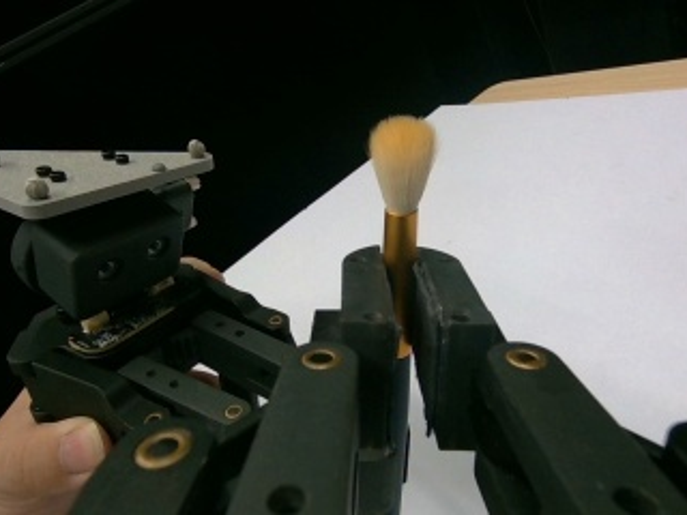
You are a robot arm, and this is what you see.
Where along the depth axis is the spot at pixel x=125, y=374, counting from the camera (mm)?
151
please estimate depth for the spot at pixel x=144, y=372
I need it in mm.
152
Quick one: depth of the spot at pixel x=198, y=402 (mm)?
138
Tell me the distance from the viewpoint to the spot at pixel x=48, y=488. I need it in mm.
153
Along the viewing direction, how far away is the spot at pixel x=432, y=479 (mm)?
218
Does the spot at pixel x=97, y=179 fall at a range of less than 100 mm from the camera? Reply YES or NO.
NO
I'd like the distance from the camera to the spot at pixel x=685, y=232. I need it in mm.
257
